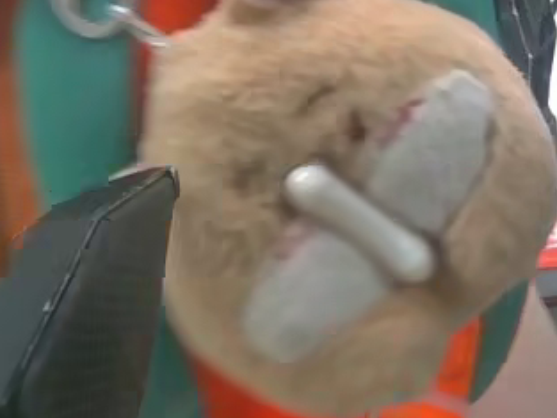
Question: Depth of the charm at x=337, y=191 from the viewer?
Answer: 10.4 cm

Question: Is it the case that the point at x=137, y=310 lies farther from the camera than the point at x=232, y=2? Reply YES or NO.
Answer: NO

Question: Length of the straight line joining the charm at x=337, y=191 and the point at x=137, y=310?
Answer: 3.4 cm

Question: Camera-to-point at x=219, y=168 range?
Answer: 10.6 cm

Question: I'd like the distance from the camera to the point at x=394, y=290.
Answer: 10.8 cm

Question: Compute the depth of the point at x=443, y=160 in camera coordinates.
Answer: 10.5 cm

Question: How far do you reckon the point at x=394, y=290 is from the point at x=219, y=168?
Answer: 3.2 cm

